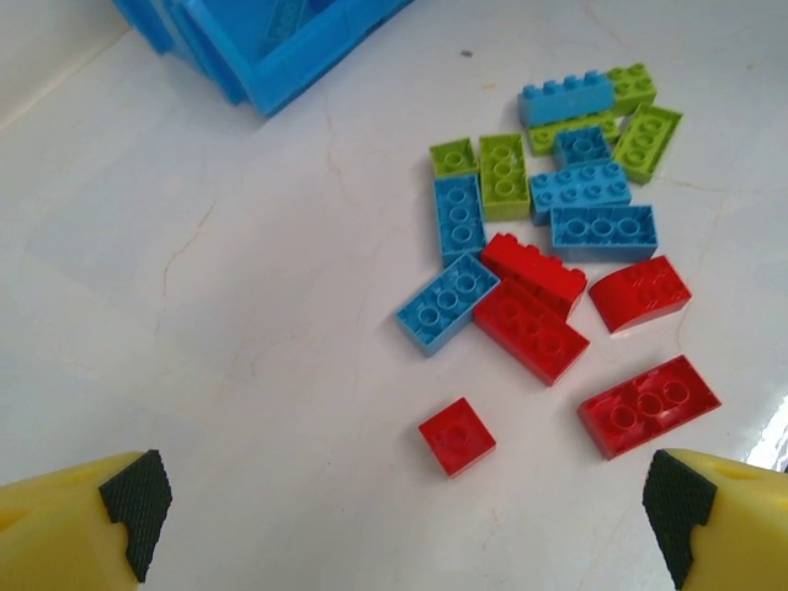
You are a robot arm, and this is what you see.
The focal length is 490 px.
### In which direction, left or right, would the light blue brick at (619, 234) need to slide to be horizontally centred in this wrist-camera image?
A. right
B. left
B

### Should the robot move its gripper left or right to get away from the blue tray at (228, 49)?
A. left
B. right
B

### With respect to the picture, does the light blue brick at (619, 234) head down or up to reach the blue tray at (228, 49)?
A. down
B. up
B

